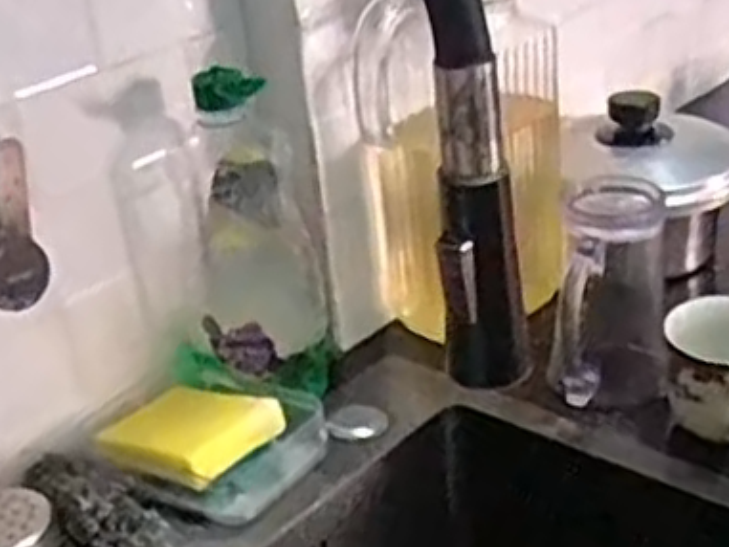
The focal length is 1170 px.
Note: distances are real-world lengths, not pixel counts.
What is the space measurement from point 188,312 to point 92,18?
19.1 cm

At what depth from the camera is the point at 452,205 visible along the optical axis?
17.43 inches

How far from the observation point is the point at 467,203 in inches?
17.39

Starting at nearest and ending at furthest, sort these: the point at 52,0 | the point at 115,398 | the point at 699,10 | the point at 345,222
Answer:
the point at 52,0 → the point at 115,398 → the point at 345,222 → the point at 699,10

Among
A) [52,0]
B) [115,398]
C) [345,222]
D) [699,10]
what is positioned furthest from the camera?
[699,10]

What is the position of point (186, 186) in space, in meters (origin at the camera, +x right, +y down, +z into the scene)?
(-0.110, -0.054, 0.729)

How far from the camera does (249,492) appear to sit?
26.28 inches

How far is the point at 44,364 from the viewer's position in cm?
68.5

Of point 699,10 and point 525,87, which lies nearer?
point 525,87

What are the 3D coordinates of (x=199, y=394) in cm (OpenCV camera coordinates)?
(-10.1, 7.4, 71.8)

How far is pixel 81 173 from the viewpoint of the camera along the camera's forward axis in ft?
2.27

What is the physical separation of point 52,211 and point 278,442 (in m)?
0.19

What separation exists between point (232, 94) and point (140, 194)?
0.09m

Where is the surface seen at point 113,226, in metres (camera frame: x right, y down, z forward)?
(-0.150, -0.028, 0.707)

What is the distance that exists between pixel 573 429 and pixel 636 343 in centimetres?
8.0

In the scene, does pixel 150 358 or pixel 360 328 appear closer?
pixel 150 358

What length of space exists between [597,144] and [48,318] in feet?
1.37

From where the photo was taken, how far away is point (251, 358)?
0.73 meters

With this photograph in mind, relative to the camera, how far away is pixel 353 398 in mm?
773

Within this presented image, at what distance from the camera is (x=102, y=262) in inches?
27.80

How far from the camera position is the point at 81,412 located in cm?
70.9

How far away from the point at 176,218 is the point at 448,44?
0.35 meters
